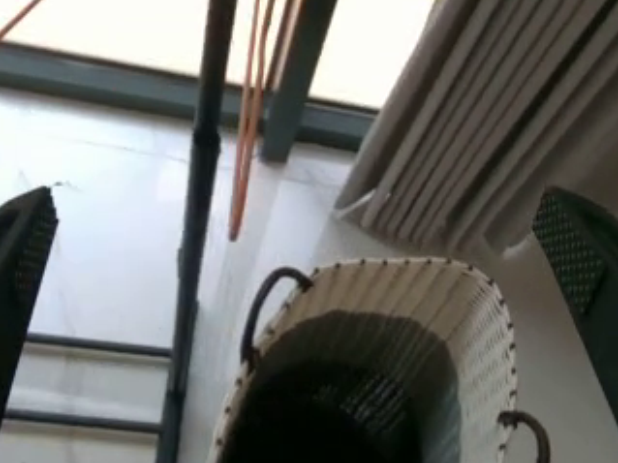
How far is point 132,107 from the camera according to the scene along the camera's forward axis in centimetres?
120.2

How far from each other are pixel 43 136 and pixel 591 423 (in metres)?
1.209

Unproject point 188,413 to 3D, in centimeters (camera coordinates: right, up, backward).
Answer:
(-21.2, -31.9, -108.4)

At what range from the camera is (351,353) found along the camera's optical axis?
3.560 ft

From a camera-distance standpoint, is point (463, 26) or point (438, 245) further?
point (438, 245)

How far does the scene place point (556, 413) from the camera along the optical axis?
4.201 feet

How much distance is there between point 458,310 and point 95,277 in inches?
24.63

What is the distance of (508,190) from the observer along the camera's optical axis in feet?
4.131

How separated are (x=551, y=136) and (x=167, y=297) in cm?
74.1

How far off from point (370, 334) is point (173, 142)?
0.525 meters

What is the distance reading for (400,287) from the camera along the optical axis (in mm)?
949

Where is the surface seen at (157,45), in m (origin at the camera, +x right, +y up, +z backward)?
(-0.320, 0.394, -1.285)

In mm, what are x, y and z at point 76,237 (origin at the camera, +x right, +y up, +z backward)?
(-430, -10, -1116)

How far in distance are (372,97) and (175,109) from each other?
41.4cm

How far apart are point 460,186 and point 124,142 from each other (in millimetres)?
659

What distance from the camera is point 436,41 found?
101.9 centimetres

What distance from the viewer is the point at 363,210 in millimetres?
1344

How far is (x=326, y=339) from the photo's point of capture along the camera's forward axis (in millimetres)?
1035

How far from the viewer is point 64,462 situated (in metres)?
1.006

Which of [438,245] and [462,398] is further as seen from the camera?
[438,245]
